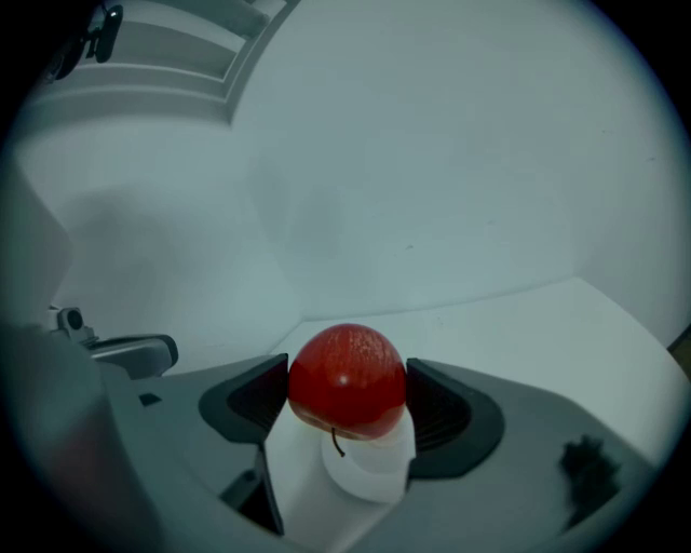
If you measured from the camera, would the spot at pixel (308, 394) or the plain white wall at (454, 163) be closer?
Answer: spot at pixel (308, 394)
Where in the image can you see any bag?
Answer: No bag in this image.
